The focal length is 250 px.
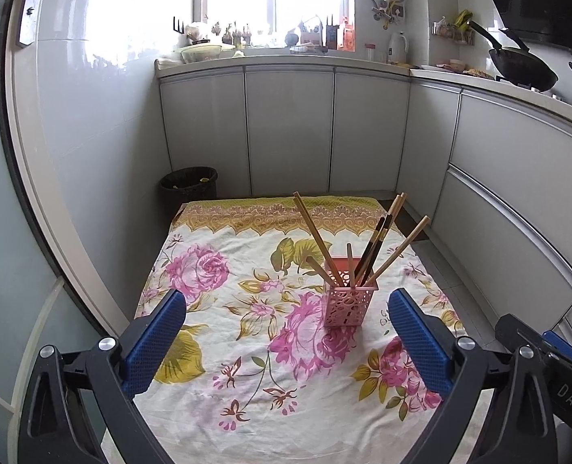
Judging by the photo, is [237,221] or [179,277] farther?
[237,221]

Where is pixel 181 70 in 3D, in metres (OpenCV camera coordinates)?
(-0.461, -0.704, 0.860)

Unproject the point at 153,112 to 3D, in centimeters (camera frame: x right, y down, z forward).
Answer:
(-57.5, -51.0, 87.5)

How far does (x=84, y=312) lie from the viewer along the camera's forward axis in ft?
1.121

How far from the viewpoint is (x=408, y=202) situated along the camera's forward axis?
120.6 cm

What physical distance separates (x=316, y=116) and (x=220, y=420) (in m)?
1.148

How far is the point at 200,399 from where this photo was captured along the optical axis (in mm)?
286

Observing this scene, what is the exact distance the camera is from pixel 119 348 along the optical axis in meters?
0.061

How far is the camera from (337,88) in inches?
38.90

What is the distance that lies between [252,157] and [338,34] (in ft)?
3.535

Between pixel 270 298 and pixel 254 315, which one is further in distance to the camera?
pixel 270 298

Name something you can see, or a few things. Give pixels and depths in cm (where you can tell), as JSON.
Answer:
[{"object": "floral cloth", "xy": [248, 383], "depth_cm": 31.8}, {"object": "black waste bin", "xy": [190, 185]}, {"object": "pink perforated utensil holder", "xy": [349, 306], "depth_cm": 37.1}, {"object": "wok", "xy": [522, 70]}]

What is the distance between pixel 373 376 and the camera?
319 mm

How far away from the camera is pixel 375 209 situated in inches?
27.86

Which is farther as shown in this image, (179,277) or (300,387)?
(179,277)

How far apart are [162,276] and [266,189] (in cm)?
84.7

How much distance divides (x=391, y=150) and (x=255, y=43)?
1.105 meters

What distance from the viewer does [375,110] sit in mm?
1055
